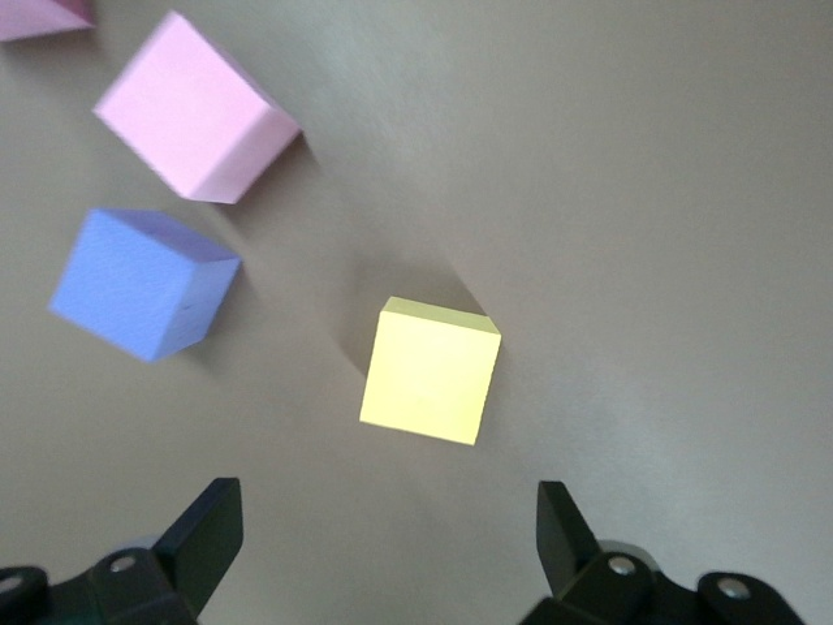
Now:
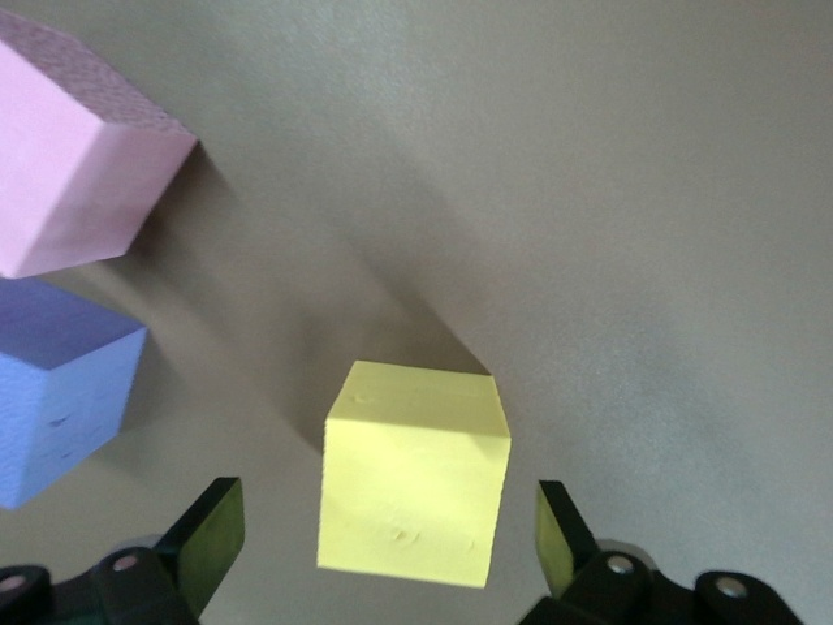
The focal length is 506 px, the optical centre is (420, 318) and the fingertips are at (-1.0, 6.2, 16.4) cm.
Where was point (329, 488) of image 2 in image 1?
[376, 361]
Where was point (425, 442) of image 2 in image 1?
[444, 334]
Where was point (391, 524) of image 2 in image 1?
[414, 392]
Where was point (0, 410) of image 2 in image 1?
[158, 288]
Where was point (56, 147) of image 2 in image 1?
[234, 117]
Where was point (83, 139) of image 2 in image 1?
[252, 114]
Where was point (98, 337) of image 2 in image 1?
[216, 255]
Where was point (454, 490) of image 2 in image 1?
[460, 370]
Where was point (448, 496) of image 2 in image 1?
[455, 374]
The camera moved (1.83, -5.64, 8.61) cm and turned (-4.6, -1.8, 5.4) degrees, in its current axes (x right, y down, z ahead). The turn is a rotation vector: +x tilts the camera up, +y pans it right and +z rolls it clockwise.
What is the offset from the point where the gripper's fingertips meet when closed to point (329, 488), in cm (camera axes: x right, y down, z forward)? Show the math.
Same point in image 1: (376, 361)
Lens distortion: small
With the camera's turn undone = (376, 361) rotated by (4.6, 1.8, -5.4) degrees = (394, 323)
Parallax in y = 323 - 488 = -165 px
Pixels from centre = 323 - 318 = 5 px
Depth = (focal length · move down - pixels from centre · move ahead) / parallax = (506 · (-5.64) - 5 · 8.61) / (-165) = (-2853.84 - 43.05) / (-165) = -2896.89 / (-165) = 17.6 cm
Right of the camera = (x - centre x) · depth / focal length = (329 - 420) · 17.6 / 506 = -3.2 cm
Down from the camera = (y - centre y) · depth / focal length = (488 - 318) · 17.6 / 506 = 5.9 cm
From the fingertips = (right, down, depth) - fingertips = (-3.2, 5.9, 17.6) - (-1.0, 6.2, 16.4) = (-2.2, -0.3, 1.2) cm
Between the fingers? maybe
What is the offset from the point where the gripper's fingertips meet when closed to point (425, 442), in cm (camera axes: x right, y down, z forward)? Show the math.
Same point in image 1: (444, 334)
Lens distortion: small
With the camera's turn undone = (444, 334) rotated by (4.6, 1.8, -5.4) degrees = (459, 290)
Parallax in y = 290 - 442 = -152 px
Pixels from centre = 290 - 318 = -28 px
Depth = (focal length · move down - pixels from centre · move ahead) / parallax = (506 · (-5.64) - (-28) · 8.61) / (-152) = (-2853.84 - (-241.08)) / (-152) = -2612.76 / (-152) = 17.2 cm
Right of the camera = (x - centre x) · depth / focal length = (425 - 420) · 17.2 / 506 = 0.2 cm
Down from the camera = (y - centre y) · depth / focal length = (442 - 318) · 17.2 / 506 = 4.2 cm
From the fingertips = (right, down, depth) - fingertips = (0.2, 4.2, 17.2) - (-1.0, 6.2, 16.4) = (1.2, -2.0, 0.8) cm
Between the fingers? no
